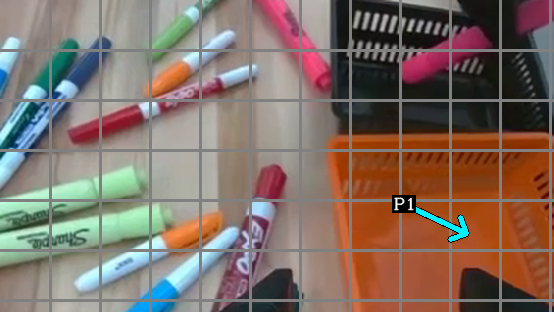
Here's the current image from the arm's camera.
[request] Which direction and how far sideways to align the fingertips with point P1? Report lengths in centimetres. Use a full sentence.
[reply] Measured sideways from the fingers, the position of point P1 is 8.0 centimeters to the right.
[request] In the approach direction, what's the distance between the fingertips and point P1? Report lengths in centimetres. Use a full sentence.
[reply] Only counting the approach direction, point P1 is forward of the fingertip plane by 19.0 centimeters.
